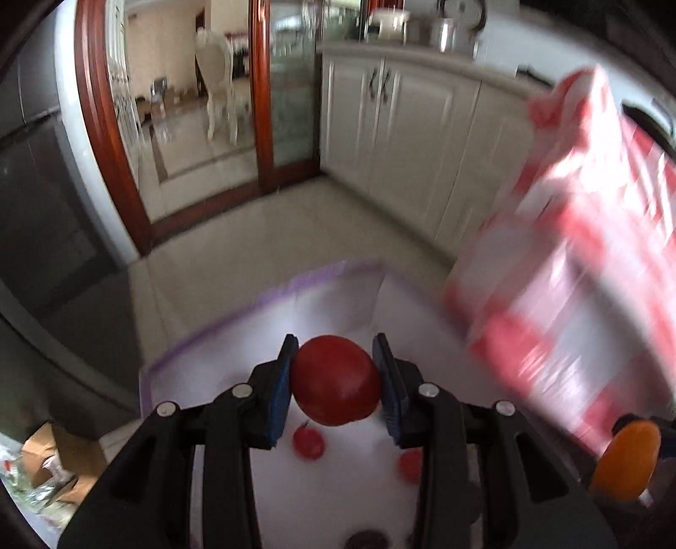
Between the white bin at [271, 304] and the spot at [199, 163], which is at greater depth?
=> spot at [199, 163]
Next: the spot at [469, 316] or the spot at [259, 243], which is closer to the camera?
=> spot at [469, 316]
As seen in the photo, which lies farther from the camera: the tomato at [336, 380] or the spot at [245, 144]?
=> spot at [245, 144]
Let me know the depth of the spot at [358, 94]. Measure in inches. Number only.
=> 34.3
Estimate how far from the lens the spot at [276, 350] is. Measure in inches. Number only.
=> 10.0
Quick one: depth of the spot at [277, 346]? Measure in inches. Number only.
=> 9.9
